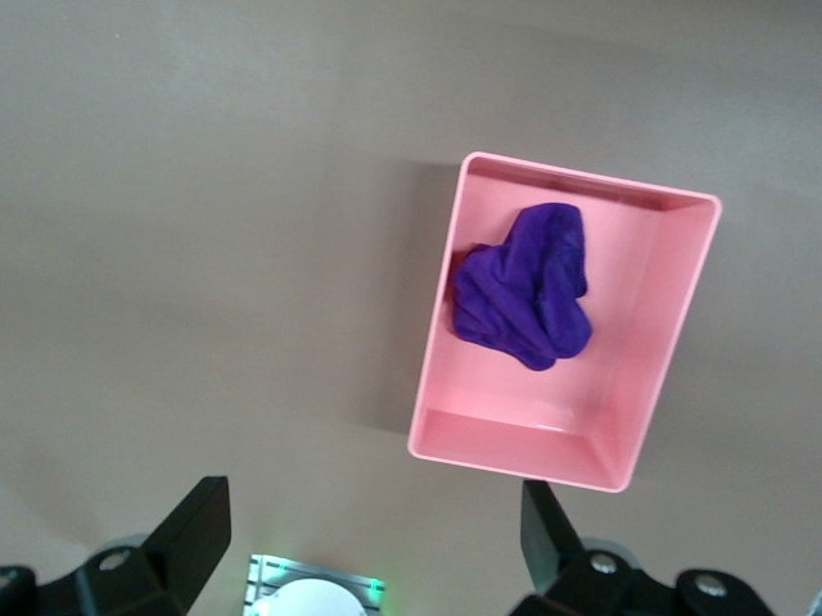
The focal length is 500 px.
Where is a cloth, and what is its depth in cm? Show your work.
Location: (527, 289)
Edge pixels: (514, 221), (524, 364)
Span in pixels = sqrt((524 - 514)^2 + (364 - 221)^2) = 143 px
True span: about 16.9 cm
Depth = focal length * true span / span in pixels = 500 * 16.9 / 143 = 59.1 cm
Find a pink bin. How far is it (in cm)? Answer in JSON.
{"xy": [514, 456], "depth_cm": 56.2}
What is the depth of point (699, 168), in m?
0.536
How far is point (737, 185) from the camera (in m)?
0.538
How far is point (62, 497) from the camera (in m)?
0.698
